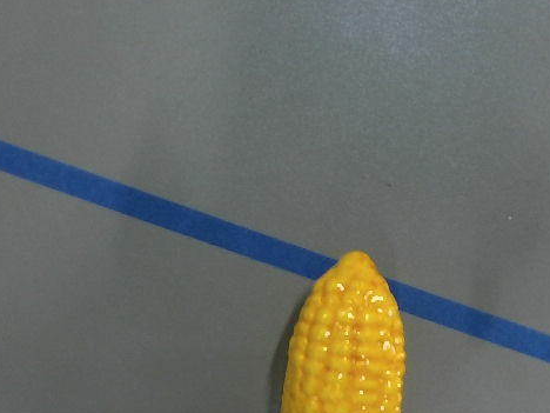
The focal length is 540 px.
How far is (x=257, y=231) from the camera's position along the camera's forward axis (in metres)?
0.192

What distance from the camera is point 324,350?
0.162 metres

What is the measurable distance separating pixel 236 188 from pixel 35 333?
8.8cm

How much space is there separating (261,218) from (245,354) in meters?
0.049

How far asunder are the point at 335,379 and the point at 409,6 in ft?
0.420

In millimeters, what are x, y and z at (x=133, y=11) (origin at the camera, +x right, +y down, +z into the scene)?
(-48, -66, 190)

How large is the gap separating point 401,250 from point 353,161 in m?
0.036

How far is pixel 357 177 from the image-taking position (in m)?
0.191

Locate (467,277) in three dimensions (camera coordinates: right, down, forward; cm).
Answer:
(6.9, 2.5, 19.2)

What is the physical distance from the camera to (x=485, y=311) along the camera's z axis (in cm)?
19.2

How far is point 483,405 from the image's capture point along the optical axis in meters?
0.194

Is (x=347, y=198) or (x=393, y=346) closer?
(x=393, y=346)

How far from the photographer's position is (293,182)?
191 millimetres

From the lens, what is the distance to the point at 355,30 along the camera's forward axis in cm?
18.9

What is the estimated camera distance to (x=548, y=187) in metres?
0.190

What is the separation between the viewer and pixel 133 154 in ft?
0.629

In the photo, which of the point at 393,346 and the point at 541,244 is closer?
the point at 393,346

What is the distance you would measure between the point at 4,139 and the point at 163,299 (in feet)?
0.254

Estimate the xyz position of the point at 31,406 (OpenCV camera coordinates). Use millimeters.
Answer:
(-87, 72, 196)

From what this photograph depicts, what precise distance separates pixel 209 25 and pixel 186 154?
0.147 feet

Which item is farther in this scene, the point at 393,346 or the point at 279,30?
the point at 279,30
